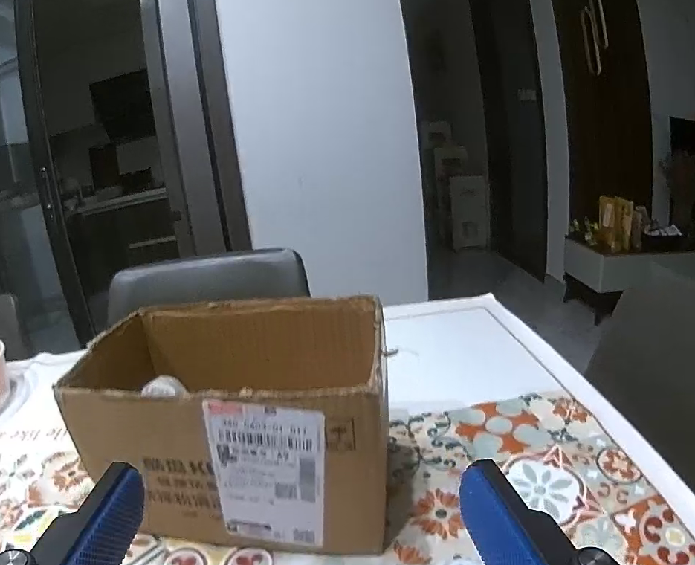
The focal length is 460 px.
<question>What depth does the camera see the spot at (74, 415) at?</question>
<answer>About 27.4 centimetres.</answer>
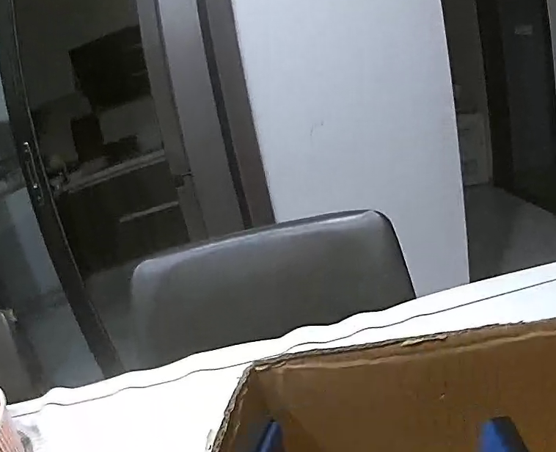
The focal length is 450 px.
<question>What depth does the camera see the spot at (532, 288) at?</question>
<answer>About 48.2 centimetres.</answer>
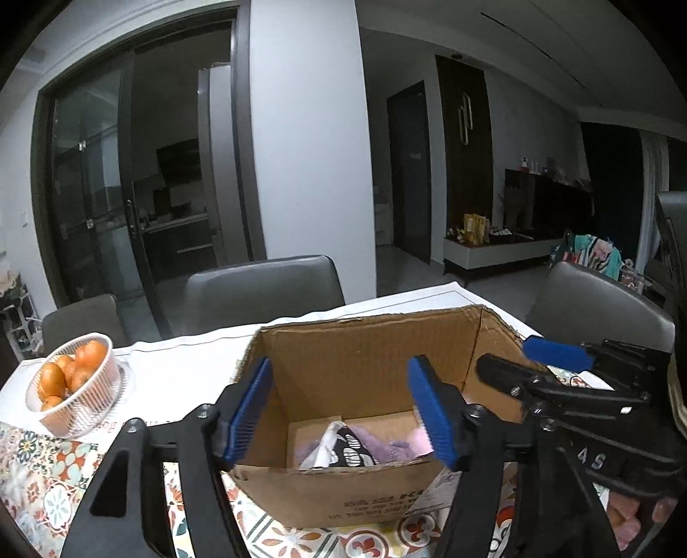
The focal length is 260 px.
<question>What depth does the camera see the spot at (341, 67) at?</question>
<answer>About 100.4 centimetres.</answer>
